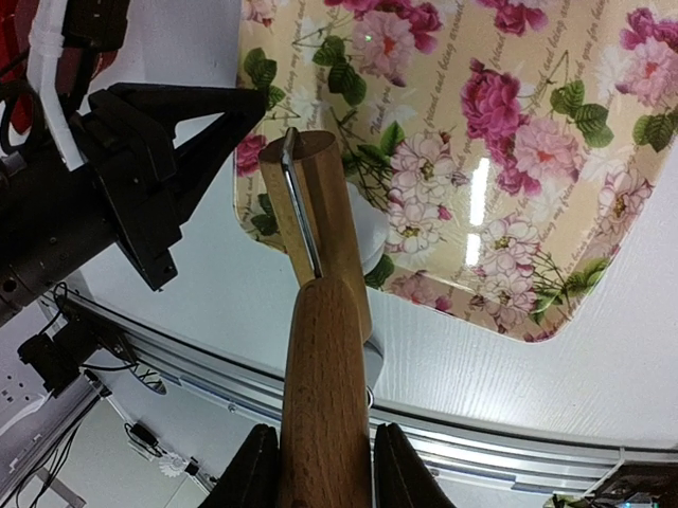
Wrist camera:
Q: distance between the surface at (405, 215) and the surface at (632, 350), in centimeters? Approximately 18 centimeters.
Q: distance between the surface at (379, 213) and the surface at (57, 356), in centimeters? Approximately 48 centimeters.
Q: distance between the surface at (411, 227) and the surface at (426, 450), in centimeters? Approximately 23 centimeters.
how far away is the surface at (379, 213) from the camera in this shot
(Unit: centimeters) Approximately 20 centimeters.
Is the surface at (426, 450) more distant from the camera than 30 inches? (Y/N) N
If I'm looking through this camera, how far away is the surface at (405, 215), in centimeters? Depth: 20 centimeters.
